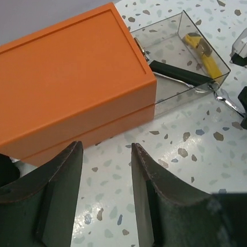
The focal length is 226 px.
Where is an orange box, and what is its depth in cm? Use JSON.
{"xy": [63, 78], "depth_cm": 31.3}
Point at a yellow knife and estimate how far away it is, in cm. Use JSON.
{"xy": [201, 53], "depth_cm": 43.8}
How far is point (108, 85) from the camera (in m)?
0.300
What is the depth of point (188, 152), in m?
0.396
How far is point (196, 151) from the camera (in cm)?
39.6
